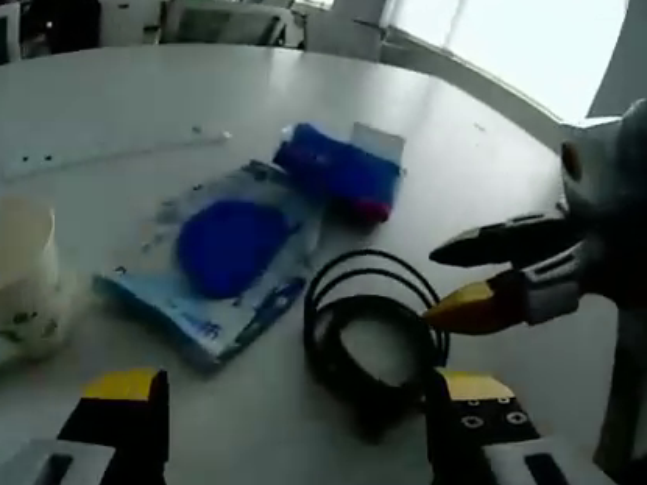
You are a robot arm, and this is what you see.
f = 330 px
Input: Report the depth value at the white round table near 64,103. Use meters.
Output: 0.378 meters
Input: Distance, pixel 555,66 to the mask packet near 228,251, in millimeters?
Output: 2288 millimeters
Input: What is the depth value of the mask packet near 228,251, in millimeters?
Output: 256 millimeters
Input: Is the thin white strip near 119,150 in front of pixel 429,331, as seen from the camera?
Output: No
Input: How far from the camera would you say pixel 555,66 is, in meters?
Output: 1.499 meters
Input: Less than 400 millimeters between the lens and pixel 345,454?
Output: Yes
